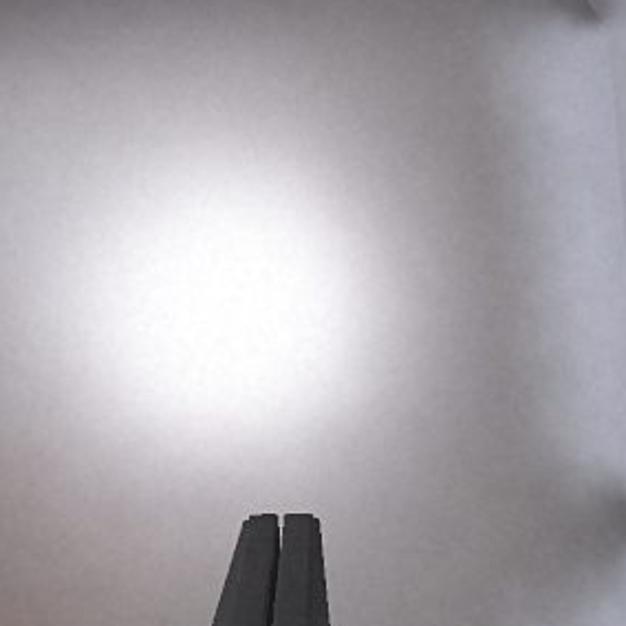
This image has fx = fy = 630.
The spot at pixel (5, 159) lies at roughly twenty-one centimetres from the camera.
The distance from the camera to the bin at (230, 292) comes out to twenty-two centimetres.
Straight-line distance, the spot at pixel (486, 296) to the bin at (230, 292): nine centimetres.
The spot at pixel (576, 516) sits twenty-four centimetres from the camera.
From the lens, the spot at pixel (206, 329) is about twenty-two centimetres away.
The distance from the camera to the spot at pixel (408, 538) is twenty-four centimetres.
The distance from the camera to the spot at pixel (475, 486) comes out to twenty-four centimetres.
